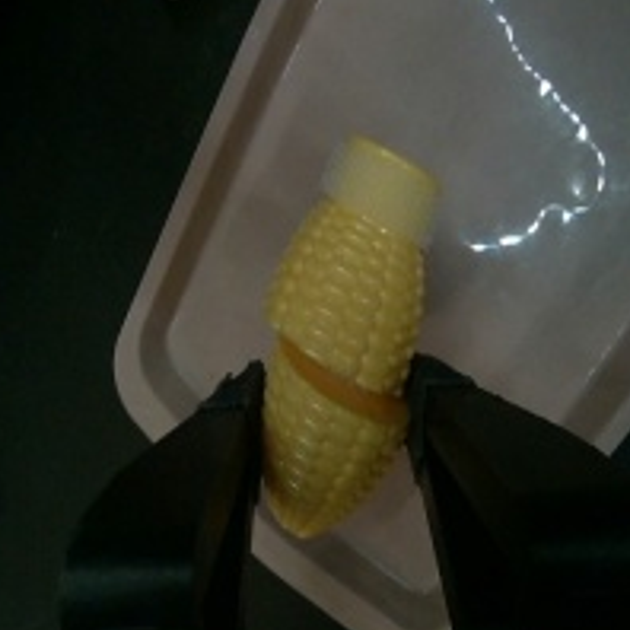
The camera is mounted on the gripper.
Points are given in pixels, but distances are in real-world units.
distance between the point at column 494, row 256 and the point at column 596, row 361:
4 cm.
depth to the point at column 396, row 122:
16 cm.
camera range to the point at column 596, row 361:
16 cm.
depth at the point at column 520, row 303:
16 cm.
range to the point at column 536, row 399:
17 cm.
the point at column 520, row 303 → the point at column 396, row 122 length:
6 cm.
range to the point at column 494, row 256:
16 cm.
